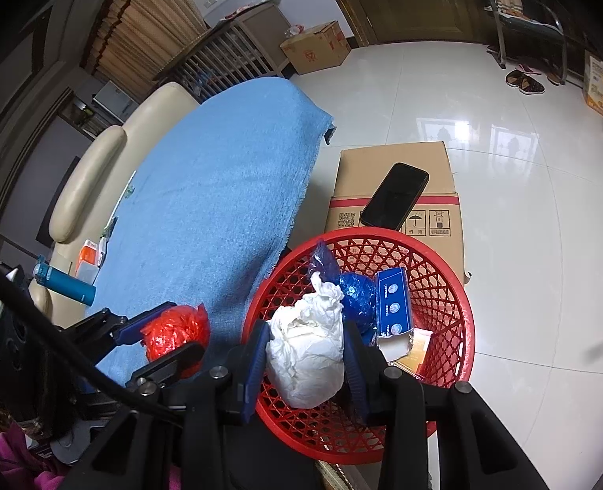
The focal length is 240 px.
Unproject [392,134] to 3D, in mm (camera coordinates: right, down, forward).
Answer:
(473, -582, 1119)

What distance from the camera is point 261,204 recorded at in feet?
0.91

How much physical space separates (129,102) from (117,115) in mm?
338

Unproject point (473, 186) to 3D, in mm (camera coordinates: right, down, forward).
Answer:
(699, -252, 794)

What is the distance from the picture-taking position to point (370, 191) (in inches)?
17.10

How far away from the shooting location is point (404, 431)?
0.05 metres

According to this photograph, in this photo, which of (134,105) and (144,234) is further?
(134,105)

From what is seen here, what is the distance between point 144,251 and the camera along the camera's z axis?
0.40 meters

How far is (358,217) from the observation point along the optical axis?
1.401ft

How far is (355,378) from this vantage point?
8.4cm

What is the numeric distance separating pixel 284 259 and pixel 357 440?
22.1 centimetres

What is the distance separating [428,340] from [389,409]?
0.731 feet

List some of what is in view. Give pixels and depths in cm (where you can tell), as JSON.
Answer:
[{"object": "basket", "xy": [447, 300], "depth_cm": 20.1}, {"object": "cardboard box", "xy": [366, 173], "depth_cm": 45.6}, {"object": "black phone", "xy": [396, 195], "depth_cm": 39.9}, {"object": "blue bottle", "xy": [66, 282]}, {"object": "blue plastic bag", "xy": [356, 296], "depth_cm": 24.0}, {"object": "blue carton", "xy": [394, 304], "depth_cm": 23.3}]

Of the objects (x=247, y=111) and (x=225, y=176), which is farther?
(x=247, y=111)

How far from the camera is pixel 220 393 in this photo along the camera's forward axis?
0.07 meters

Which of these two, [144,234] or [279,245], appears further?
[144,234]

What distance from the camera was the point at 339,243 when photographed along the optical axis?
0.904ft

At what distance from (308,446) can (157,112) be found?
124.1 centimetres
